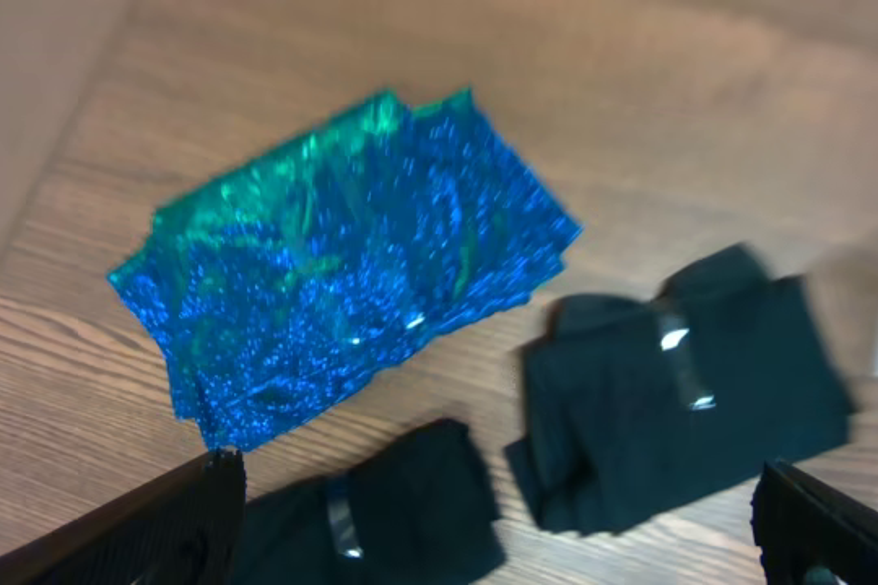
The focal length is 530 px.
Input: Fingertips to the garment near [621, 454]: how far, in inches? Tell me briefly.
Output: Straight-line range from the fingertips to the garment near [621, 454]: 9.3 in.
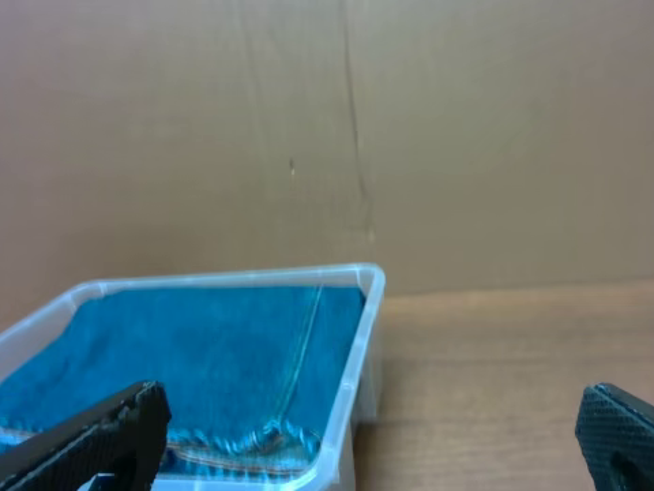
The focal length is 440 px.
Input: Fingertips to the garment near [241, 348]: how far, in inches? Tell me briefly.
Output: Straight-line range from the fingertips to the garment near [241, 348]: 12.7 in.
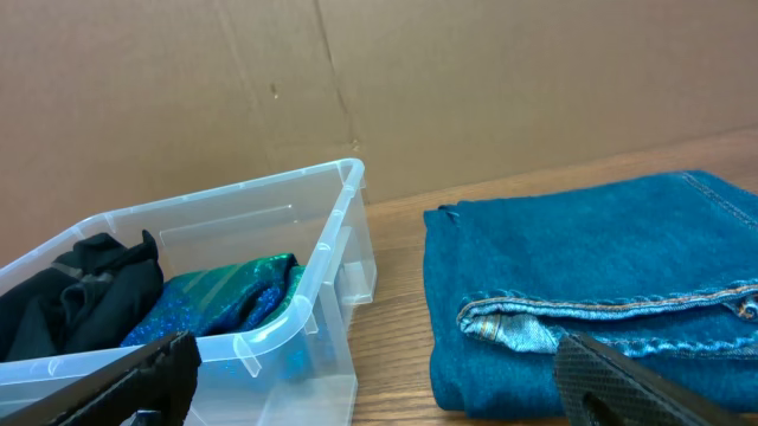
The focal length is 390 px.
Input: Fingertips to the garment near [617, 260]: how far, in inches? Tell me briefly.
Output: Straight-line range from the fingertips to the garment near [617, 260]: 11.1 in.
